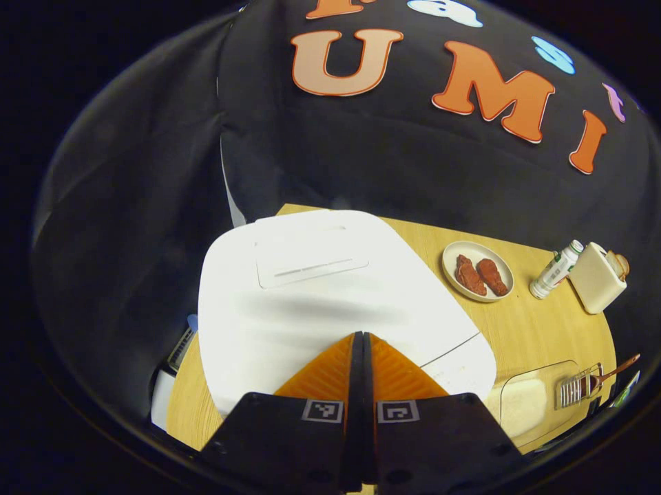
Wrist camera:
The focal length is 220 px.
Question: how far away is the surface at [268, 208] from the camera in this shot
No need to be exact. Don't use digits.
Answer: Eighty-one centimetres.

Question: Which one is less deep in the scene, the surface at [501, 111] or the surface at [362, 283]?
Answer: The surface at [362, 283].

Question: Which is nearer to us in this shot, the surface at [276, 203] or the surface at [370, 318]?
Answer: The surface at [370, 318].

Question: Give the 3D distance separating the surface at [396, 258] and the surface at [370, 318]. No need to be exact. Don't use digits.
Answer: Eight centimetres.

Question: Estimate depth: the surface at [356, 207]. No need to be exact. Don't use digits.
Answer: Sixty-nine centimetres.

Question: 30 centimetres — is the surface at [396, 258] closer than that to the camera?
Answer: Yes.

